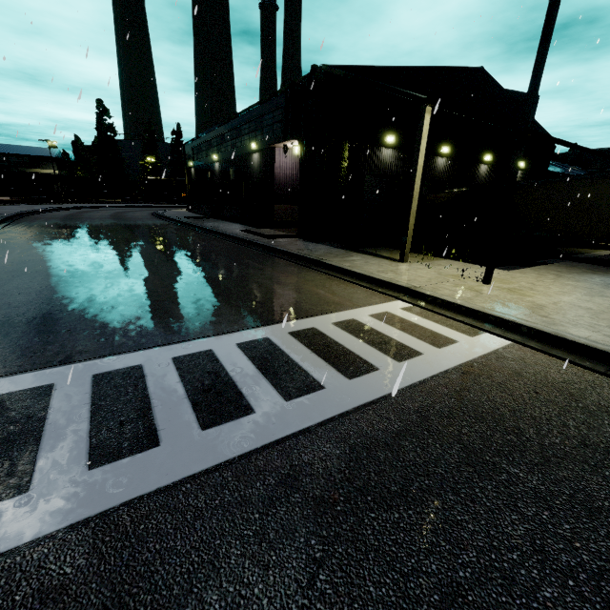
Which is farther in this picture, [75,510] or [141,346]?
[141,346]

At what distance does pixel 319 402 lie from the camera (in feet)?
12.9

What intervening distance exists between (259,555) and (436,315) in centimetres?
620

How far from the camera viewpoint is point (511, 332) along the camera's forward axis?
623 cm

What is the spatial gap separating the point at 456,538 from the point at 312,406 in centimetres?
191

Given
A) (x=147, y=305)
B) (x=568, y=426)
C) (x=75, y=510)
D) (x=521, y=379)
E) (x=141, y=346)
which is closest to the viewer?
(x=75, y=510)

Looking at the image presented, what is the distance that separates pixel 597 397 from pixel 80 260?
1444 cm

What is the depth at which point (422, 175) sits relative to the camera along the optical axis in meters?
19.3

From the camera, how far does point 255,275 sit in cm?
1006

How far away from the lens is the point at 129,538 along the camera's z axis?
2309 millimetres

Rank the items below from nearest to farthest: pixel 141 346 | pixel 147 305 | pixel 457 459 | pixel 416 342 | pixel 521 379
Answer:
pixel 457 459, pixel 521 379, pixel 141 346, pixel 416 342, pixel 147 305

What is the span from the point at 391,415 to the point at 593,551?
191 cm

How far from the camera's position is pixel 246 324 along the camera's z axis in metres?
6.22

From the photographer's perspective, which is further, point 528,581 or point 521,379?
point 521,379

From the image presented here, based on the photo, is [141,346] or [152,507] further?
[141,346]

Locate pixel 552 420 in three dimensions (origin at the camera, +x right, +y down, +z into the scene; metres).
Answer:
(3.07, 1.44, 3.79)

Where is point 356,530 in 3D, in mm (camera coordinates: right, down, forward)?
(414, 1799, 2434)

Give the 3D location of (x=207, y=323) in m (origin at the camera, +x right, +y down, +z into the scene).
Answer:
(-1.98, 0.38, 6.19)

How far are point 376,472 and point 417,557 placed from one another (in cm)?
76

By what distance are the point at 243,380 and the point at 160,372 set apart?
1250mm

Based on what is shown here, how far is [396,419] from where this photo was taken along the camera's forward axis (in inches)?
145

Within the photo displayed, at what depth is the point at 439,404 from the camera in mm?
4004

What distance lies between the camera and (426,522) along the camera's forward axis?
251cm
